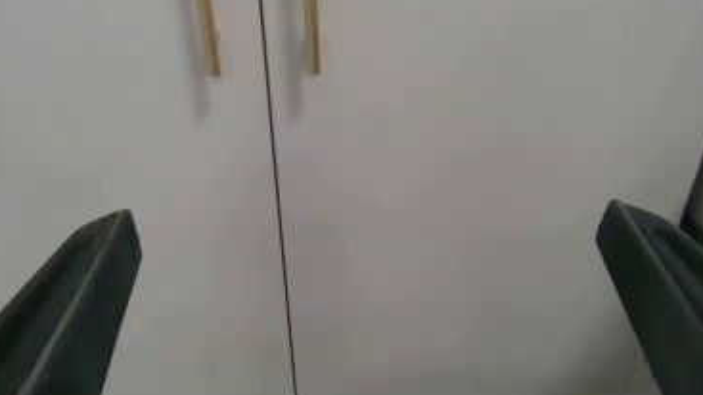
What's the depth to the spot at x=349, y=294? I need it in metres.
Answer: 0.686 m
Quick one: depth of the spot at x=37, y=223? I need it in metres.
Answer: 0.616 m
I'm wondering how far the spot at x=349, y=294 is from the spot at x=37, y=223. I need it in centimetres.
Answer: 33.5 cm
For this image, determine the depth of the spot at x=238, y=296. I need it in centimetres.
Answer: 68.0 cm
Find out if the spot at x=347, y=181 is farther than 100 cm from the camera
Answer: no
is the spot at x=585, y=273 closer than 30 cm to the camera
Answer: no
